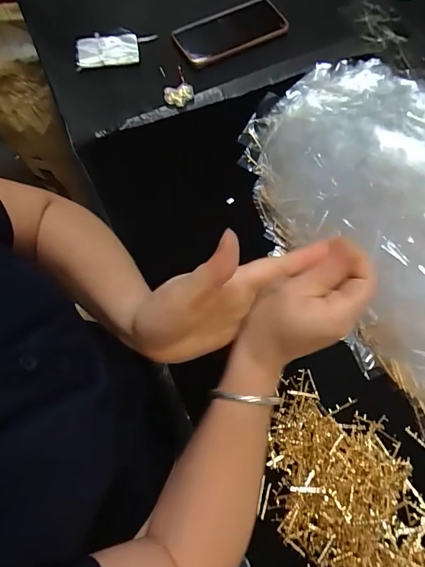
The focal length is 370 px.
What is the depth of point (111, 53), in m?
0.531
